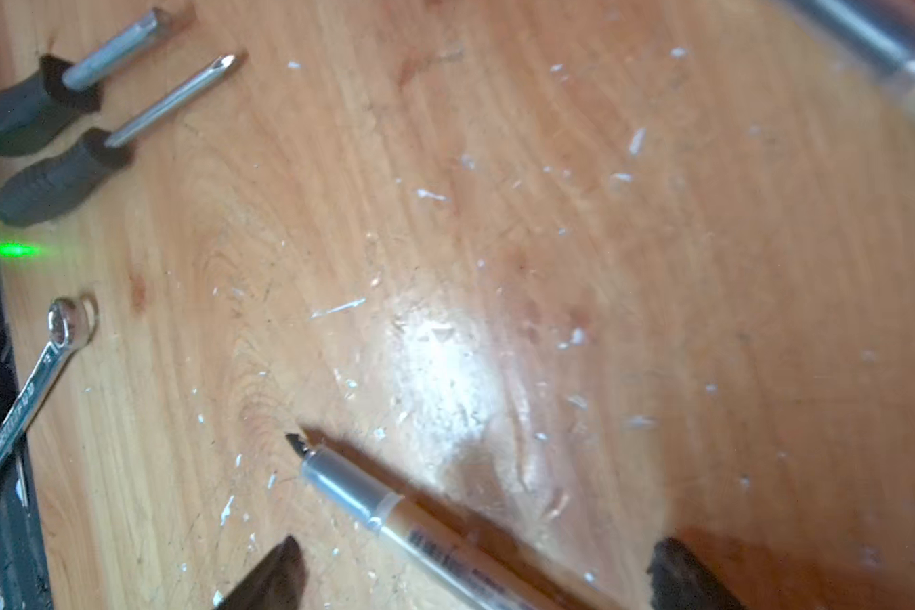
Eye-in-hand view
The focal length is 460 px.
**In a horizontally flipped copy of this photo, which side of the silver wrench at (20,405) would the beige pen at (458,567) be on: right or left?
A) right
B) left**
B)

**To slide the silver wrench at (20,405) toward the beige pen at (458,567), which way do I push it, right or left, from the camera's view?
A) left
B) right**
B)

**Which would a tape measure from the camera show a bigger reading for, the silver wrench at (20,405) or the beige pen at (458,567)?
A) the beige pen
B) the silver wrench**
B)

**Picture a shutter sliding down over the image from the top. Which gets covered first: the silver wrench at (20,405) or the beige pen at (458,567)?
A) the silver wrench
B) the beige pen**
A)

